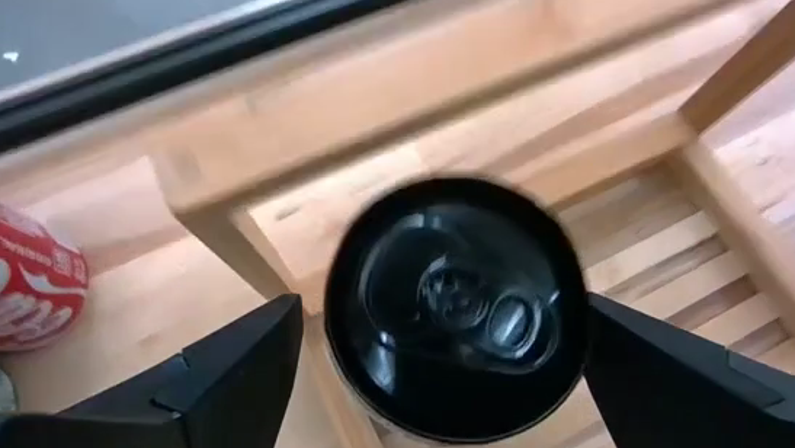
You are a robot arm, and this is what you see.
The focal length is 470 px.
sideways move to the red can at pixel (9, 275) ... 17 cm to the left
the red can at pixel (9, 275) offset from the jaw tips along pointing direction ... 7 cm
